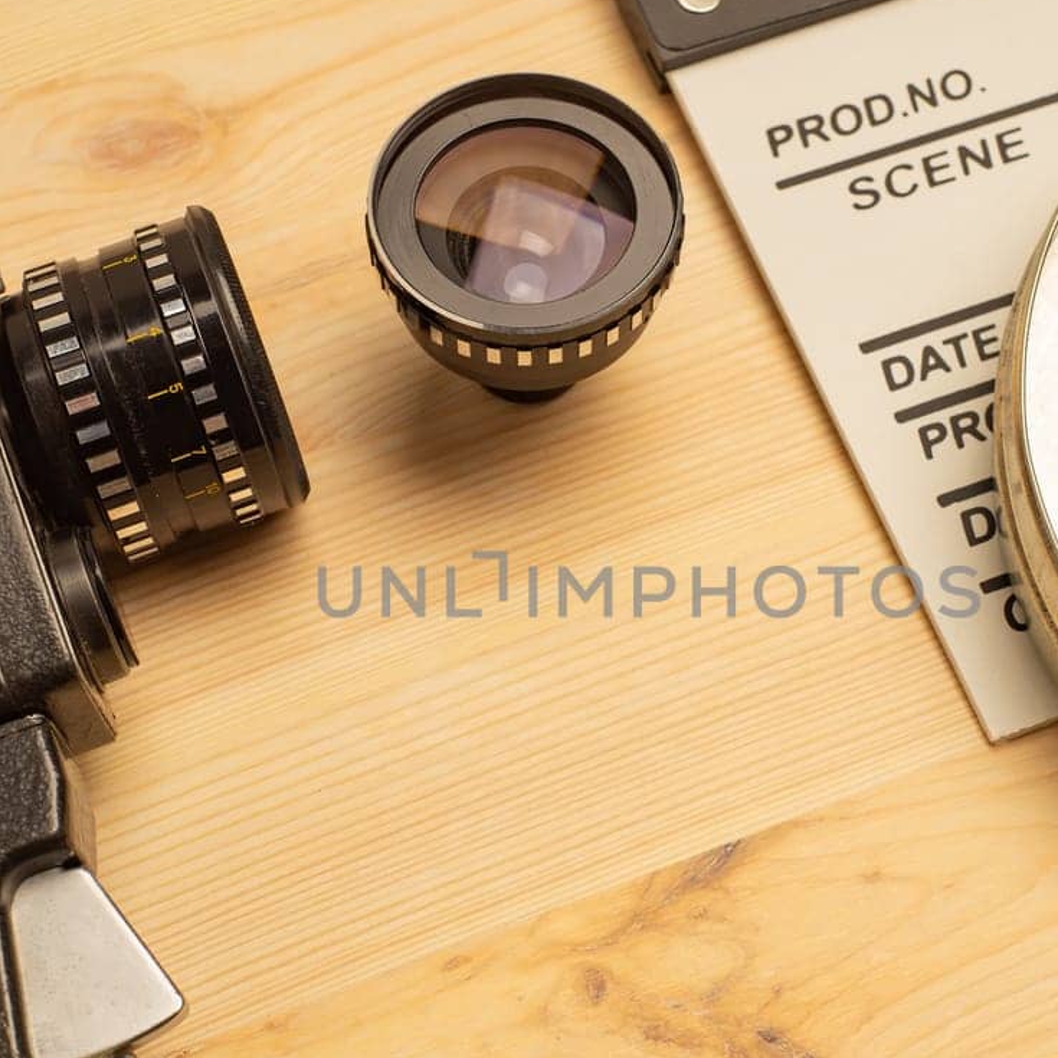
how far away is the lens glass element at (x=527, y=212) from the camera in this shot
Options: 359 millimeters | 175 millimeters | 251 millimeters
359 millimeters
how far away is the silver metal trigger at (x=79, y=972) from the camera in this shot
Options: 166 millimeters | 616 millimeters | 320 millimeters | 86 millimeters
320 millimeters
how far away is the camera lens at (x=147, y=392) from the camera in this shot
Options: 1177 millimeters | 333 millimeters | 177 millimeters | 626 millimeters
333 millimeters
how far away is the aperture ring at (x=197, y=373) from the camera in this shot
Options: 187 millimeters | 333 millimeters
333 millimeters
Quick check: width of the lens glass element at (x=527, y=212)?
Options: 59 millimeters | 34 millimeters
34 millimeters
